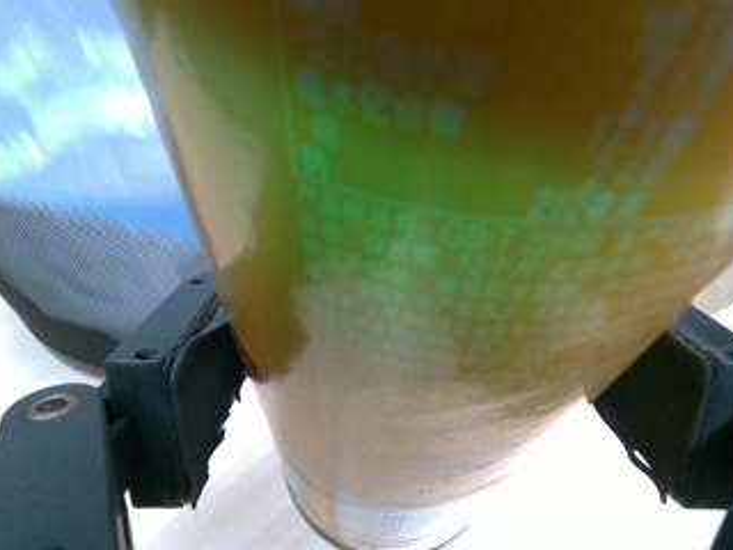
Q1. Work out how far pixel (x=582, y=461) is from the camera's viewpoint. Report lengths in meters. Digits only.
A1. 0.282

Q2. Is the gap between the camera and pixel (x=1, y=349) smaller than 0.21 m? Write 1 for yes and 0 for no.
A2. 0

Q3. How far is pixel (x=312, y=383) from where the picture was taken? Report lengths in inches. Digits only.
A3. 2.6

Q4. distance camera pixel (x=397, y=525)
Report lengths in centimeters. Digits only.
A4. 10.5

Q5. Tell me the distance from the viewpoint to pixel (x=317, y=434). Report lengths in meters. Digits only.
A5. 0.078

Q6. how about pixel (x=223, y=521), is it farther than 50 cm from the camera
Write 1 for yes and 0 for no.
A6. 0

